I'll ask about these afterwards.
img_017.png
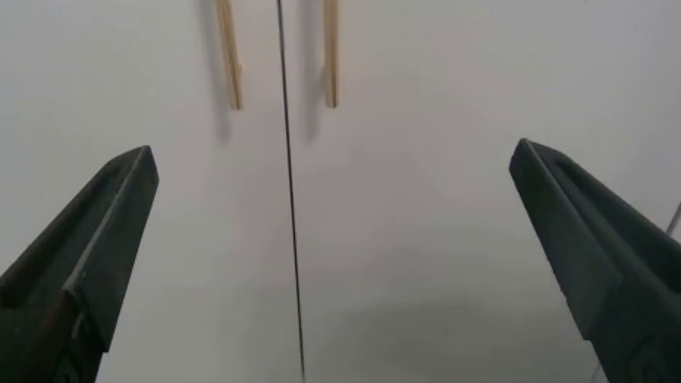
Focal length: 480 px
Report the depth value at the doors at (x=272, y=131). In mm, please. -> 436 mm
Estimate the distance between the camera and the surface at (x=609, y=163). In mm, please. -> 487 mm
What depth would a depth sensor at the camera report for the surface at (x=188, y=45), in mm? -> 383 mm
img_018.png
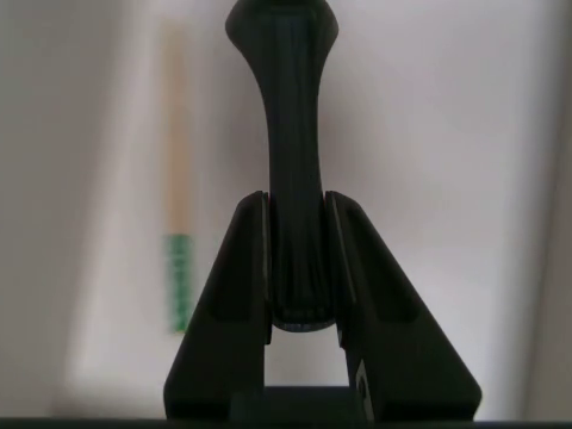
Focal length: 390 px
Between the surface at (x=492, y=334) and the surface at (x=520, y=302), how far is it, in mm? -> 29 mm
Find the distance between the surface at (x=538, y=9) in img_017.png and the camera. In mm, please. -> 388 mm
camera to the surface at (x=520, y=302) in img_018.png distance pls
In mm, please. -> 271 mm
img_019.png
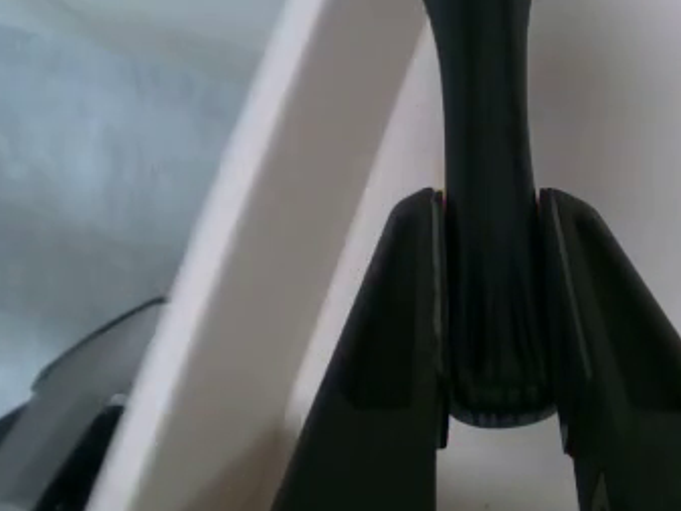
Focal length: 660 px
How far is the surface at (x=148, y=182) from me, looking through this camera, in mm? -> 989 mm
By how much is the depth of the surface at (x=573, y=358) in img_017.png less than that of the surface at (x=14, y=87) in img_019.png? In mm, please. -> 384 mm
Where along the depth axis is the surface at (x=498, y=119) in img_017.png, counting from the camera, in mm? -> 447 mm
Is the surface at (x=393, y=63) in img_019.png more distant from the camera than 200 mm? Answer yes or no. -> yes
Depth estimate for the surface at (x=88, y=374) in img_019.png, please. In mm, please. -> 614 mm
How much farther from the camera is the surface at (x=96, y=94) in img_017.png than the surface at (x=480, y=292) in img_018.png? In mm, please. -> 128 mm
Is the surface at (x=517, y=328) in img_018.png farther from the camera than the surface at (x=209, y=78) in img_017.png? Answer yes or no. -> no
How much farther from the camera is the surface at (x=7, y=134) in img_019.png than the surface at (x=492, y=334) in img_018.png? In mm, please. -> 794 mm
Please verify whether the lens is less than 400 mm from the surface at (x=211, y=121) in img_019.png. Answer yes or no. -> no
